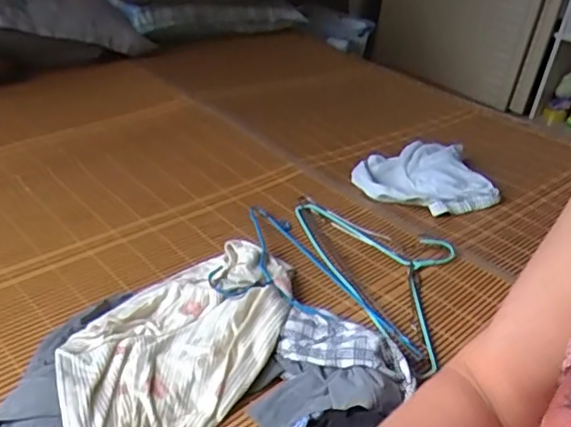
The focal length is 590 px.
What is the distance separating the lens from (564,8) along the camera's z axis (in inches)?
85.05

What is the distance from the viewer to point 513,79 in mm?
2446

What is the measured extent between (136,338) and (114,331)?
2.9 cm

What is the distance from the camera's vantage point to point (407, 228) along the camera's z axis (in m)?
0.980

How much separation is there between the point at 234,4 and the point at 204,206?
0.671m

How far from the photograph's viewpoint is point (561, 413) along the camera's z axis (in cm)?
27.3

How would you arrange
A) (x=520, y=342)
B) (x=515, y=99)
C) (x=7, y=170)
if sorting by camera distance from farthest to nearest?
(x=515, y=99) > (x=7, y=170) > (x=520, y=342)

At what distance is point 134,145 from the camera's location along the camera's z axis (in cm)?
107.2

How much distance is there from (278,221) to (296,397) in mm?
351

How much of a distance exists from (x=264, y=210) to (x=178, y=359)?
0.356 m

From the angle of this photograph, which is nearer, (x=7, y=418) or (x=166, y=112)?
(x=7, y=418)

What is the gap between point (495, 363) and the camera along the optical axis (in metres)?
0.344

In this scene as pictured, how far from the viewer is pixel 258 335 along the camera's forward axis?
0.717 metres

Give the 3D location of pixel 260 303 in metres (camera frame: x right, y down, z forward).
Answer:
(-0.032, 0.115, 0.758)

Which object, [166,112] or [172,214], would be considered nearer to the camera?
[172,214]

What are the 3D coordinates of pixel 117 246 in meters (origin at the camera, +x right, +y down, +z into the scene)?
(-0.249, 0.049, 0.878)

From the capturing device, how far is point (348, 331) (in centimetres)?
73.0

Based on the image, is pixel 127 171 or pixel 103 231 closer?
pixel 103 231

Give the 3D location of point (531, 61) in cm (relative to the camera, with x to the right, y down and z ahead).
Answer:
(96.5, -59.7, 232.9)

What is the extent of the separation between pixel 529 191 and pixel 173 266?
724 mm

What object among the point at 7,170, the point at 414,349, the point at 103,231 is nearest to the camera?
the point at 414,349

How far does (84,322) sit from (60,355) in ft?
0.190

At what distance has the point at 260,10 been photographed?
1569 mm
